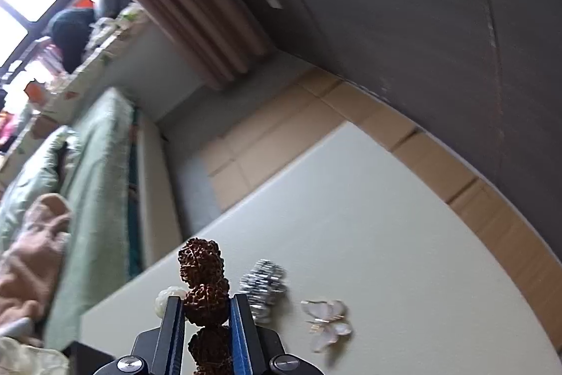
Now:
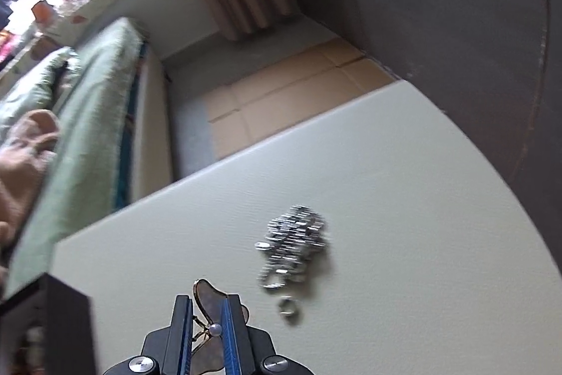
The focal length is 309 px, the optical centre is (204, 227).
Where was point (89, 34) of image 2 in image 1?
[82, 108]
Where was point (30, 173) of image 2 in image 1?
[50, 254]
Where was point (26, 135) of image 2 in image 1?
[40, 219]
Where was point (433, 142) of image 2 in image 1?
[375, 177]
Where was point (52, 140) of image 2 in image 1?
[65, 221]
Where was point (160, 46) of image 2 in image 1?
[152, 108]
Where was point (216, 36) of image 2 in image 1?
[202, 89]
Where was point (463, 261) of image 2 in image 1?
[405, 282]
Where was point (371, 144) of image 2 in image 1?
[320, 193]
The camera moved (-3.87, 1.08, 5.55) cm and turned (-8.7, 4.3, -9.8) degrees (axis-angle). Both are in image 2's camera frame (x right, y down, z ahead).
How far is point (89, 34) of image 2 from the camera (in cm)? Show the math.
Match in image 1: (82, 108)
Lens distortion: too large to triangulate
Estimated depth ≈ 132.5 cm
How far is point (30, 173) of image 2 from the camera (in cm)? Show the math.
Match in image 1: (50, 254)
Lens distortion: too large to triangulate
Estimated depth ≈ 47.5 cm
